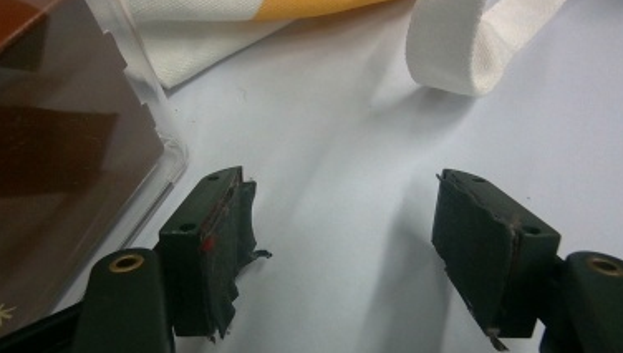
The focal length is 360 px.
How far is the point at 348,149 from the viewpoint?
127 mm

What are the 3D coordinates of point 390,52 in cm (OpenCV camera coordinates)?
(3.3, -5.3, 15.4)

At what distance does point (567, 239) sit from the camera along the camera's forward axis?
0.11m

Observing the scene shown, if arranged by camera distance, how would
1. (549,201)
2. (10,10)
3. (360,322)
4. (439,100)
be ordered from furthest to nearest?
(439,100), (549,201), (360,322), (10,10)

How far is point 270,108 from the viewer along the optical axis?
0.14 meters

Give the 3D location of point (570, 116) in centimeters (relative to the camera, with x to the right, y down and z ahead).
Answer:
(10.1, -2.3, 14.0)

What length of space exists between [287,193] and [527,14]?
0.453 ft

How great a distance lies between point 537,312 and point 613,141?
0.339 ft

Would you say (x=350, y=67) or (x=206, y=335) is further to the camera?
(x=350, y=67)

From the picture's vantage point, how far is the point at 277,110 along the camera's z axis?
135 millimetres

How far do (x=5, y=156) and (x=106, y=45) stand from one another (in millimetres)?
31

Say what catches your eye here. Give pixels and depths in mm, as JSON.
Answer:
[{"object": "brown box", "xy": [32, 141], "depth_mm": 70}]

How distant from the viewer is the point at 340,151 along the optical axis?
12.6 centimetres

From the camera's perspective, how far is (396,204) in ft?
0.38

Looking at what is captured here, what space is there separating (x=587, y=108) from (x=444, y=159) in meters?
0.07

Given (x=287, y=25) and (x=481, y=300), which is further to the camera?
(x=287, y=25)

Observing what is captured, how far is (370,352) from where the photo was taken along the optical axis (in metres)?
0.09

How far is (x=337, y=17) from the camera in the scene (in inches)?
6.44
